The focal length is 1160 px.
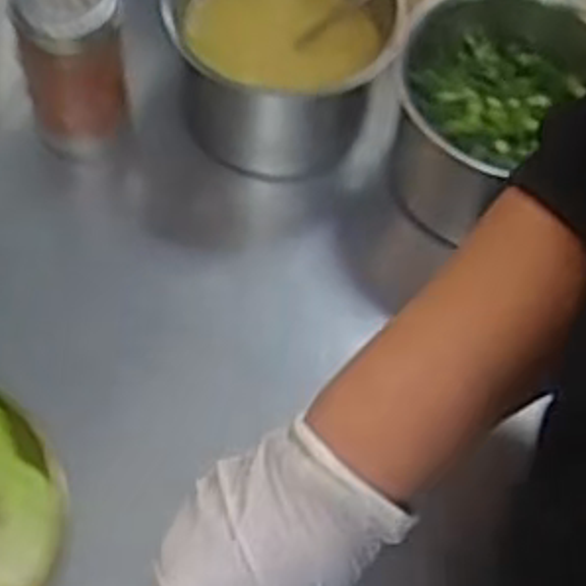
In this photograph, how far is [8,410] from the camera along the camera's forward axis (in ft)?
1.97

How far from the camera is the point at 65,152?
0.69 meters

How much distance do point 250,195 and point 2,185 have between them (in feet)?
0.50

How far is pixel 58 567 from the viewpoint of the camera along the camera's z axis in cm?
57.8

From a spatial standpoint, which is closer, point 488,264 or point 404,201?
point 488,264

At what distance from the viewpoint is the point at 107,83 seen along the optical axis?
67.1 cm

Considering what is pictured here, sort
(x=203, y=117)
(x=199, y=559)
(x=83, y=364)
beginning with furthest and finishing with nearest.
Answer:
(x=203, y=117), (x=83, y=364), (x=199, y=559)

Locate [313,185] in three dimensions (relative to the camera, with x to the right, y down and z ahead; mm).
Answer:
(13, -65, 702)

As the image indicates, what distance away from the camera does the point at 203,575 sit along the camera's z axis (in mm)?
456

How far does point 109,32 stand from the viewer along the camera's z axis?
1.988 ft

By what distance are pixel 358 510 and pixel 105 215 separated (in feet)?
1.03

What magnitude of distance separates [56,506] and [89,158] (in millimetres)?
220

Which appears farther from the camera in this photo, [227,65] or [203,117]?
[203,117]

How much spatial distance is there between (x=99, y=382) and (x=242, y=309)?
8.9cm

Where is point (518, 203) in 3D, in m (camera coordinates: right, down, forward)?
(0.093, -0.037, 0.481)

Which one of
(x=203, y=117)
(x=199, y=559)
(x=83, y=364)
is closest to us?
(x=199, y=559)

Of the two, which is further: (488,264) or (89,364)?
(89,364)

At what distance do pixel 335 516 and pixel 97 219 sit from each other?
1.030ft

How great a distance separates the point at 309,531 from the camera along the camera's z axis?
0.45 m

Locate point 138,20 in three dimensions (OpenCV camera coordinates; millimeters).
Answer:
(-106, -186, 779)

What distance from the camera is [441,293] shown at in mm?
473

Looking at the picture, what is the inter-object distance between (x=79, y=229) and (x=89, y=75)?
0.10 meters

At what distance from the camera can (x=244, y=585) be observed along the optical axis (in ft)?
1.48
